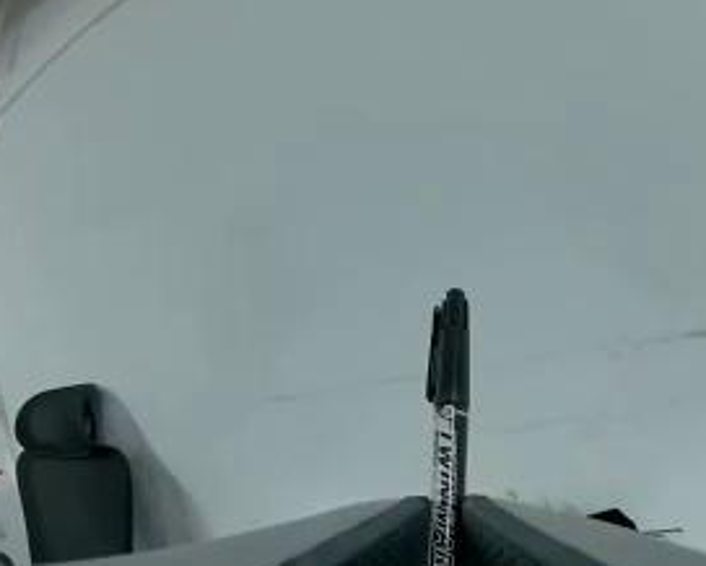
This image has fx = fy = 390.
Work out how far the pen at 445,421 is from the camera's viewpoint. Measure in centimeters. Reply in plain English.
The distance from the camera to the pen at 445,421 is 11.8 centimeters.
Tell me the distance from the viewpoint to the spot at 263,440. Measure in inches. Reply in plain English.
The spot at 263,440 has a depth from the camera of 29.8 inches.
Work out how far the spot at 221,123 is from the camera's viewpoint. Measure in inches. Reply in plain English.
From the lens, the spot at 221,123 is about 31.8 inches away.
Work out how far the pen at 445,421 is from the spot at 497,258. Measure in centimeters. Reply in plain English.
As the crow flies, the pen at 445,421 to the spot at 497,258 is 51.4 centimeters.
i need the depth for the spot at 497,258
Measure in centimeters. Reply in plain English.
From where the picture was taken, the spot at 497,258 is about 58.6 centimeters away.
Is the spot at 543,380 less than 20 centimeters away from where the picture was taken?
No.
